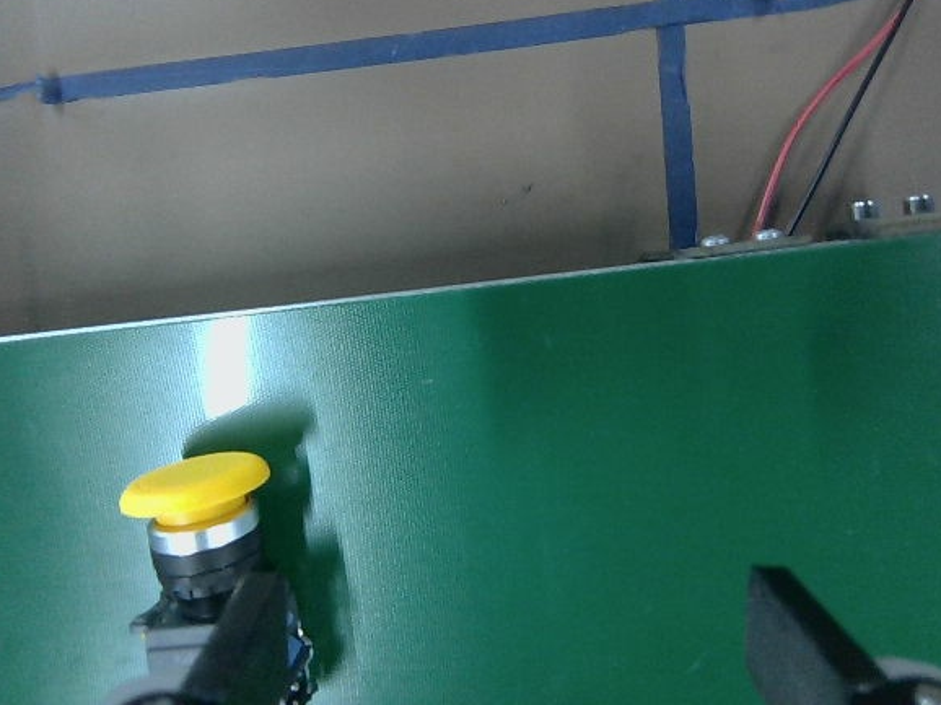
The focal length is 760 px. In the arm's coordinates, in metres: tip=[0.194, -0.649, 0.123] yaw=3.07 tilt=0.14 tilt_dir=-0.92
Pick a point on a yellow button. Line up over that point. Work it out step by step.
Yellow button: pixel (201, 549)
Going straight down, the gripper lands at: (517, 513)
Offset right in the image ≈ -0.087 m
Offset up in the image ≈ -0.005 m
Image right, in the arm's axes = (cos(yaw), sin(yaw)) = (cos(3.07), sin(3.07)) = (-0.997, 0.072)
Image up, in the arm's axes = (-sin(yaw), cos(yaw)) = (-0.072, -0.997)
Move = offset right · image right + offset up · image up = -0.087 · (-0.997, 0.072) + (-0.005) · (-0.072, -0.997) = (0.087, -0.001) m
Target = tip + move = (0.194, -0.649) + (0.087, -0.001) = (0.281, -0.650) m
Distance to move = √(0.087² + (-0.001)²) = 0.087 m
Lined up before moving (within 0.02 m)? 0.087 ≥ 0.02, so no
